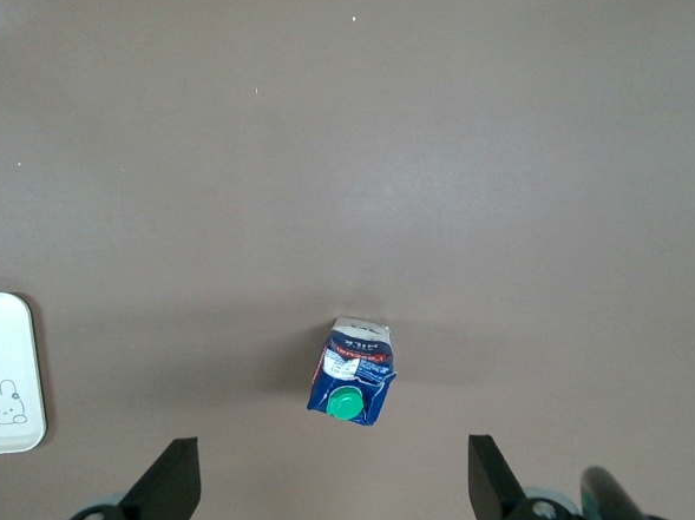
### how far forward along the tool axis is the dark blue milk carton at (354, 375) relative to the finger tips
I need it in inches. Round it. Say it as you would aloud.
Ten inches.

